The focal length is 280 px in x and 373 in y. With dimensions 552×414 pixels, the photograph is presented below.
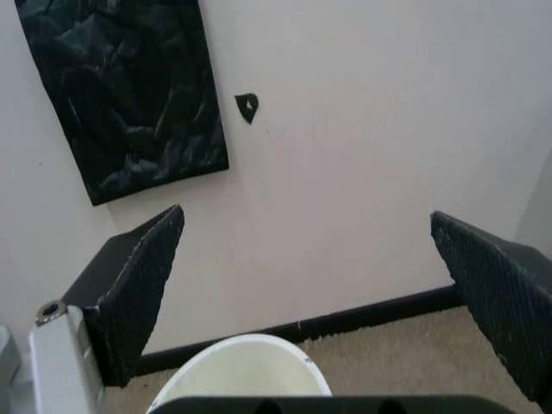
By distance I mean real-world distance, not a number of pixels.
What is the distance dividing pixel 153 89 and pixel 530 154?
79.7 centimetres

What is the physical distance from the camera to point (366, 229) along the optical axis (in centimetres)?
66.2

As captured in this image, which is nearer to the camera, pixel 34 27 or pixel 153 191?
pixel 34 27

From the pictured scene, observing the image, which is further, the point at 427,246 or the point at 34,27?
the point at 427,246

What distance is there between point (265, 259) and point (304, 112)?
0.276 m

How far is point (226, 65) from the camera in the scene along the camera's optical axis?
54.9 cm

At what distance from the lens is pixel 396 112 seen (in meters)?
0.579

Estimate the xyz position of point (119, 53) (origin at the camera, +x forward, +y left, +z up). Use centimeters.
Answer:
(49.9, 27.4, 20.6)

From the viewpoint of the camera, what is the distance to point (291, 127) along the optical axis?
0.586 m

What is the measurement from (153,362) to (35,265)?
1.119ft

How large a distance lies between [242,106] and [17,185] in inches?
20.33

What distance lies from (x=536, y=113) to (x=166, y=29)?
2.469 ft

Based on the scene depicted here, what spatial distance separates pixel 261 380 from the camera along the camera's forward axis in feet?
1.454

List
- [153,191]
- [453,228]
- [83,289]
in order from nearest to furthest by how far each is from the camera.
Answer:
[83,289], [453,228], [153,191]

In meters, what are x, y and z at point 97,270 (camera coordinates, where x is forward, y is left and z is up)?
(0.078, 0.049, -0.013)

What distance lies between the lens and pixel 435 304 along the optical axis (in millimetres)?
727

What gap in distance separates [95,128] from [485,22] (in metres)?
0.758

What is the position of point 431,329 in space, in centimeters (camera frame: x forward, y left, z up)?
(70.2, -40.3, -23.2)

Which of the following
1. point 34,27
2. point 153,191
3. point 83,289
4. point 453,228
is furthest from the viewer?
point 153,191

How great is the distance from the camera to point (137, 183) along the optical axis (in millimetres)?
577

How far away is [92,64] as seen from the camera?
0.496 meters

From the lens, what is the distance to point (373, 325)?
2.437 ft

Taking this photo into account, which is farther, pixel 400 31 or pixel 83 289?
pixel 400 31
